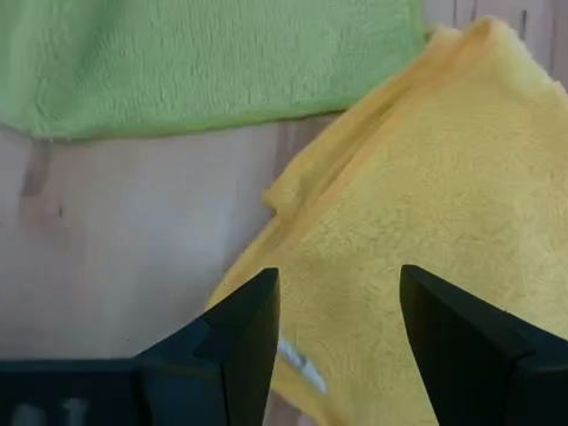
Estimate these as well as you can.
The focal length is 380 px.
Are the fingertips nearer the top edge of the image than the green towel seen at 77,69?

No.

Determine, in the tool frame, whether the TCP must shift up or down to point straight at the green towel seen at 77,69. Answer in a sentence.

It's up.

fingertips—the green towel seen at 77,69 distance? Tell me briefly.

About 5.8 inches.

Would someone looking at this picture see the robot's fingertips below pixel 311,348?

No.

